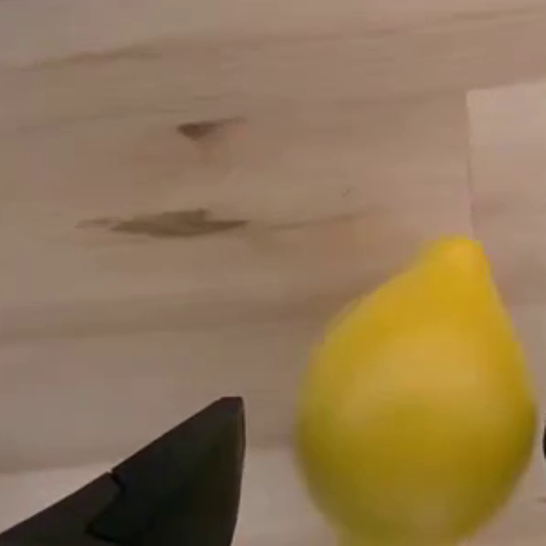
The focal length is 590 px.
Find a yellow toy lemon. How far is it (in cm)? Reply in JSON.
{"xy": [415, 417], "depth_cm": 8.1}
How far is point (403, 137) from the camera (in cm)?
12.7
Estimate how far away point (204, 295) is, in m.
0.131
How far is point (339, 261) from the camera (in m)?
0.131
